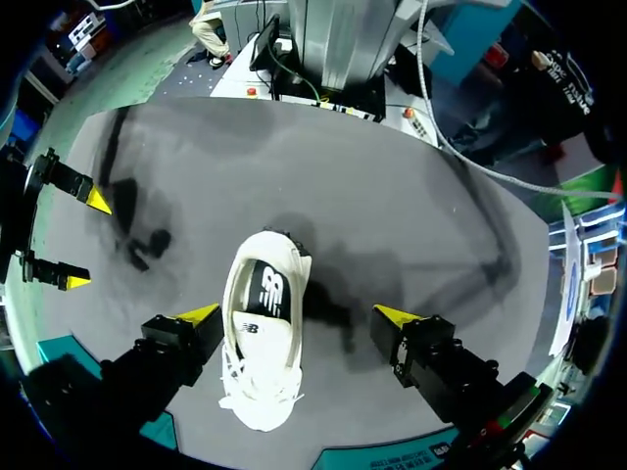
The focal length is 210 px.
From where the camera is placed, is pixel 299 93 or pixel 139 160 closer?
pixel 139 160

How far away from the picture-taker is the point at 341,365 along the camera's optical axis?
0.261 metres

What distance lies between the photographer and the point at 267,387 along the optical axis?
183 mm

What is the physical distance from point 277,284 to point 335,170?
186mm

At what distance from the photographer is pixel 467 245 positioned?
30.1 centimetres

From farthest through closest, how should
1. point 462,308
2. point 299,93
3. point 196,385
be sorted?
point 299,93
point 462,308
point 196,385

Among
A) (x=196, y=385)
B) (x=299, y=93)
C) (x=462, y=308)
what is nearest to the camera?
(x=196, y=385)

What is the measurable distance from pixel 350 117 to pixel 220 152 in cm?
22.7

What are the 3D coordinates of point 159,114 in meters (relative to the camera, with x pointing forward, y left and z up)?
(0.300, 0.312, 0.255)

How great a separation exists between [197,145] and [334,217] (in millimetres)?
259

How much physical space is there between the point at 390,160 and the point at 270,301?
0.283 m

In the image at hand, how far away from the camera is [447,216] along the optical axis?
30.5 cm

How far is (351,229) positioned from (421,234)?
122 mm

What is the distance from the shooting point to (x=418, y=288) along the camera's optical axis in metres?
0.284

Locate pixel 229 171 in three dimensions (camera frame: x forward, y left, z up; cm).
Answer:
(29.2, 11.7, 9.5)

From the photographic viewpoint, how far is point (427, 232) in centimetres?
29.8

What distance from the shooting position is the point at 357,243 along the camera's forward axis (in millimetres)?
288

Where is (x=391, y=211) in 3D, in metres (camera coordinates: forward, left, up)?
(0.298, -0.130, 0.034)

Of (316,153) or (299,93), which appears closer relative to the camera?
(316,153)

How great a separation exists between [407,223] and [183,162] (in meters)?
0.378

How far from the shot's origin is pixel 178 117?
0.301m

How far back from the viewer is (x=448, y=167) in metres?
0.320

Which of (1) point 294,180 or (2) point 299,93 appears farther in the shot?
(2) point 299,93
